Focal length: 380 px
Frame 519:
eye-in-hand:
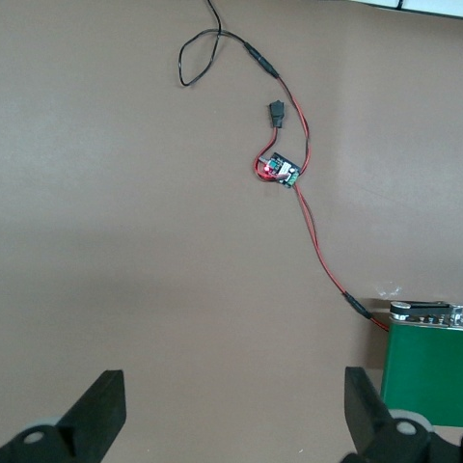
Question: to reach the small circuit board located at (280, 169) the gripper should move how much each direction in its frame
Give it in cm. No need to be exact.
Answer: right: 4, up: 13, forward: 41

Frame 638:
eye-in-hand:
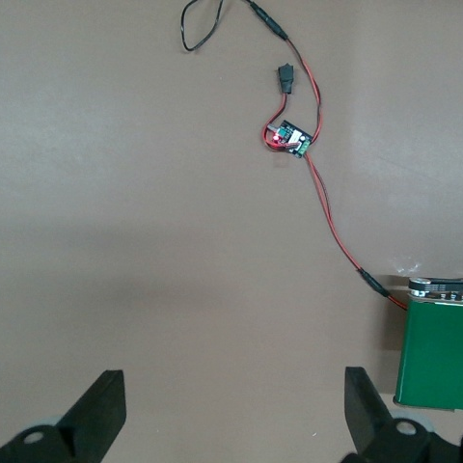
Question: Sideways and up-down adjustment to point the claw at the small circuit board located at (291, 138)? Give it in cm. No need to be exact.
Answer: right: 5, up: 17

